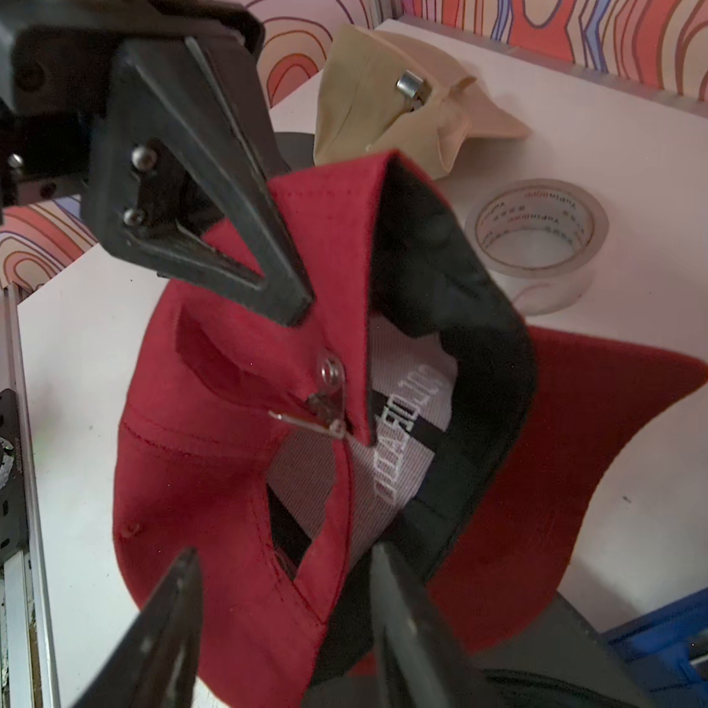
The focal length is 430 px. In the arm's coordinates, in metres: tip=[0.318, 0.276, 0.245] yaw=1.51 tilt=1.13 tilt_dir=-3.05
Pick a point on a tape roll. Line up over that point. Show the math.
Tape roll: pixel (535, 234)
Going straight down, the gripper lands at: (406, 634)
Gap right in the image ≈ 0.158 m
Gap up in the image ≈ 0.279 m
Image right, in the arm's axes = (cos(yaw), sin(yaw)) = (cos(1.51), sin(1.51)) = (0.061, 0.998)
Image up, in the arm's axes = (-sin(yaw), cos(yaw)) = (-0.998, 0.061)
Move = gap right · image right + gap up · image up = 0.158 · (0.061, 0.998) + 0.279 · (-0.998, 0.061) = (-0.269, 0.175) m
Target = tip + move = (0.318, 0.276) + (-0.269, 0.175) = (0.049, 0.451) m
Length of the move = √((-0.269)² + 0.175²) = 0.321 m
Already lined up (within 0.02 m)? 0.321 ≥ 0.02, so no
